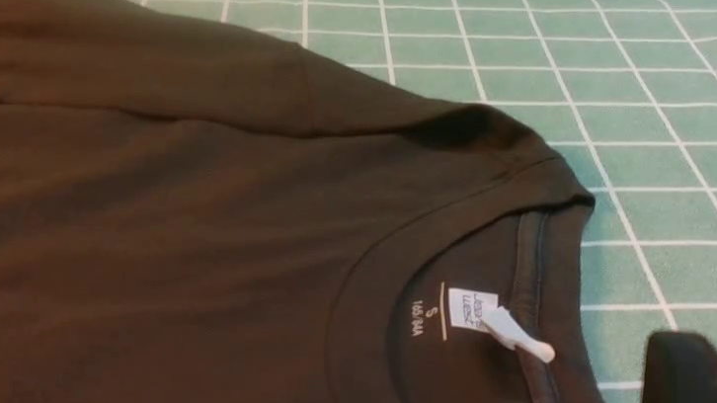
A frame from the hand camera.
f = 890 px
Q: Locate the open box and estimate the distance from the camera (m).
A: Not found
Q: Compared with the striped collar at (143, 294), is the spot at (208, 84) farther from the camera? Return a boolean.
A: Not visible
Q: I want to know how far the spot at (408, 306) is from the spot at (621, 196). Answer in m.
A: 0.138m
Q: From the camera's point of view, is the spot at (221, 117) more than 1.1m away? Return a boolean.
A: False
